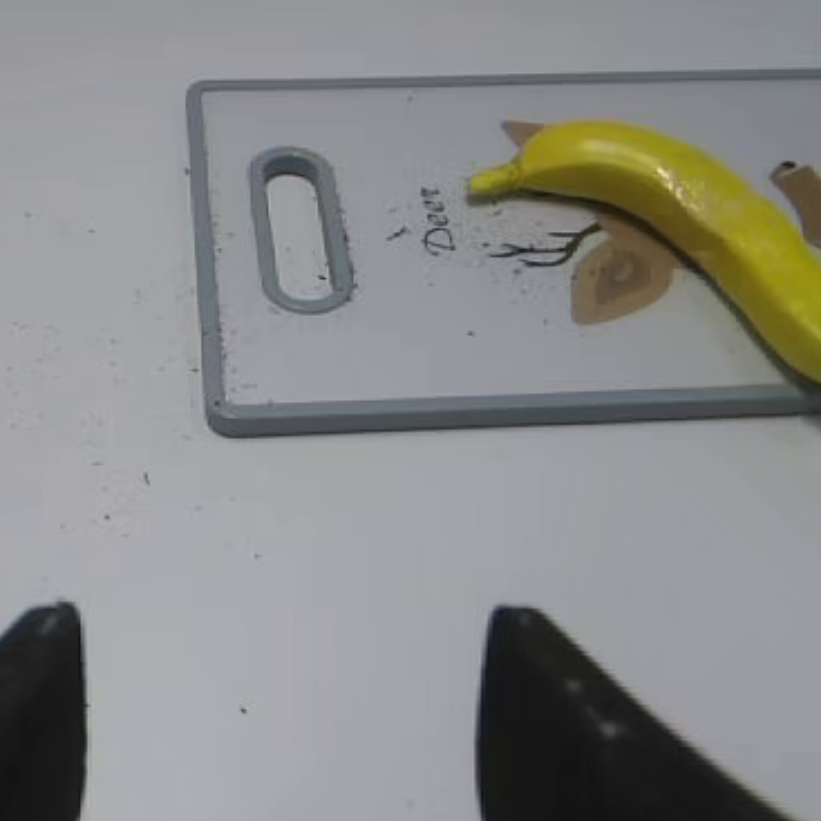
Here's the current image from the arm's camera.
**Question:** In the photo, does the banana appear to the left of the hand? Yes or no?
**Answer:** no

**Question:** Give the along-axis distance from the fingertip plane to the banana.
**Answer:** 39.2 cm

